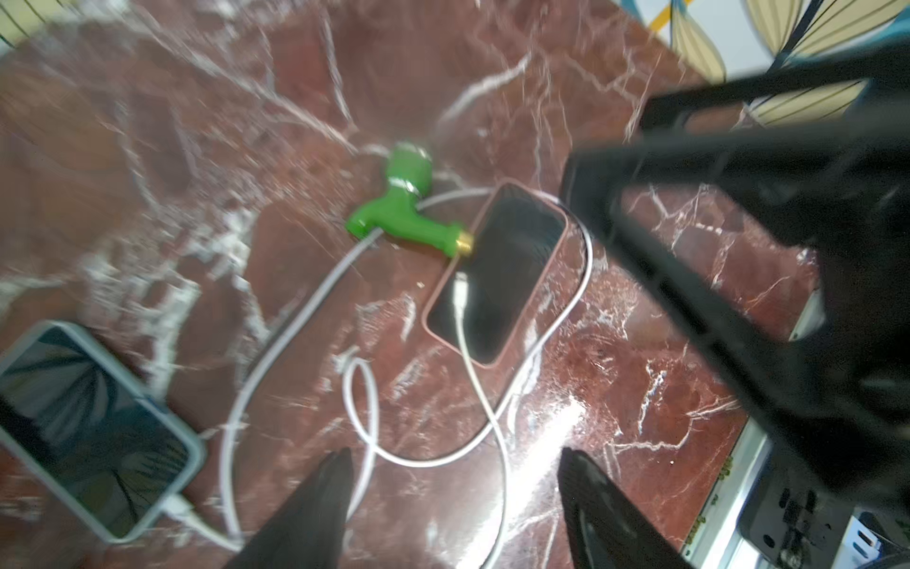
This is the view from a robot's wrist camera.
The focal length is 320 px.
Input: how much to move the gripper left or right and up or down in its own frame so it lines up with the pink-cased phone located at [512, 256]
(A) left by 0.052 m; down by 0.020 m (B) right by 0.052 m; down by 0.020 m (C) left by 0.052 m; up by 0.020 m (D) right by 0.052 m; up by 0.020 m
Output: (B) right by 0.052 m; down by 0.020 m
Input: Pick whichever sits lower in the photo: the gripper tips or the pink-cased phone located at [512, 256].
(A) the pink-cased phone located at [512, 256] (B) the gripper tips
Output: (B) the gripper tips
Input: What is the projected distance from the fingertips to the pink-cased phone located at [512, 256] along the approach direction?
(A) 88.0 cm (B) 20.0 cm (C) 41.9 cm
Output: (B) 20.0 cm
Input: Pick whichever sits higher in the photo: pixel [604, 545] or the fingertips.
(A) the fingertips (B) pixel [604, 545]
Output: (A) the fingertips
